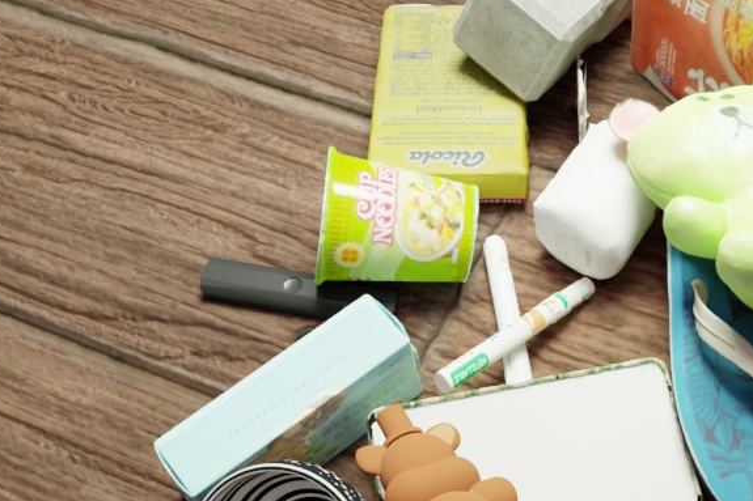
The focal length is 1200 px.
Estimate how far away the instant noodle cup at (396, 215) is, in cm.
85.3
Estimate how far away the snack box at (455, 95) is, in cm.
93.9
